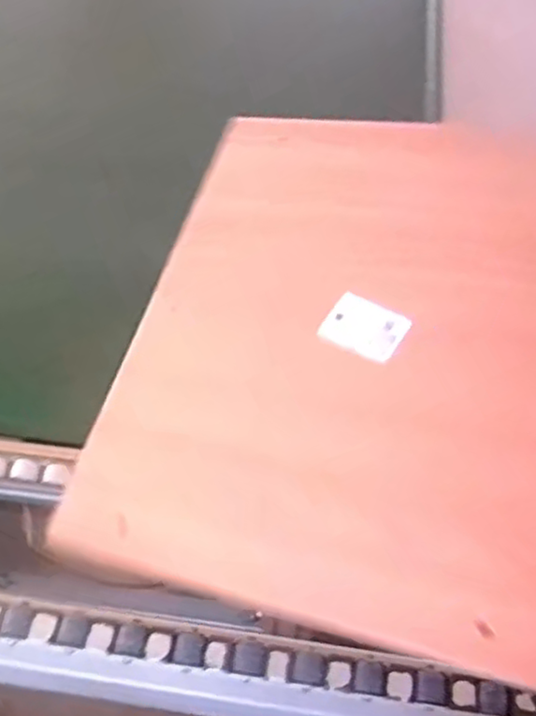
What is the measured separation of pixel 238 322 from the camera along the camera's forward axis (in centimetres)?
56.6

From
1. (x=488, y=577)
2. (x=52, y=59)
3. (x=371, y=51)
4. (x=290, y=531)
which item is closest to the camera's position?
(x=488, y=577)

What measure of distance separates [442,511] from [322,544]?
0.264 feet

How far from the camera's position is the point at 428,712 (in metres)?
0.55

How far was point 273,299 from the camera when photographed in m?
0.57

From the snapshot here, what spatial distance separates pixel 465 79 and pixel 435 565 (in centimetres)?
135.2

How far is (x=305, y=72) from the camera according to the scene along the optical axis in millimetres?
1380

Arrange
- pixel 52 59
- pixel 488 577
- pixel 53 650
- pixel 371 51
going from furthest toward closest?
1. pixel 52 59
2. pixel 371 51
3. pixel 53 650
4. pixel 488 577

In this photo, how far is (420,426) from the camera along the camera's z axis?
0.48 meters

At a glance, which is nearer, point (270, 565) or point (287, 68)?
point (270, 565)

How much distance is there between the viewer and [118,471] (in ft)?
1.68

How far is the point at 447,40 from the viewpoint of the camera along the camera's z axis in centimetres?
154.4

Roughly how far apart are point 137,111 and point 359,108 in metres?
0.50

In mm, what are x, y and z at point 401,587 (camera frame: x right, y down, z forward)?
(83, 143, 431)

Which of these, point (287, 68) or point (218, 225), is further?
point (287, 68)

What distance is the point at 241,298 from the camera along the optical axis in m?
0.58

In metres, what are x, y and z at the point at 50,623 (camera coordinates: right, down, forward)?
(-0.182, 0.222, 0.571)

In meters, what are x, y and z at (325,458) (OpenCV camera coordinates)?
(0.040, 0.069, 0.479)

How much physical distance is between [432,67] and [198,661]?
1143mm

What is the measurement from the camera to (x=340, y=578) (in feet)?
1.46

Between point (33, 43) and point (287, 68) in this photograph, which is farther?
point (33, 43)

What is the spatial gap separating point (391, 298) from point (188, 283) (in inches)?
6.65

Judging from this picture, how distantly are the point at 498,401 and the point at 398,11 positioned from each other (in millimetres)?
1110
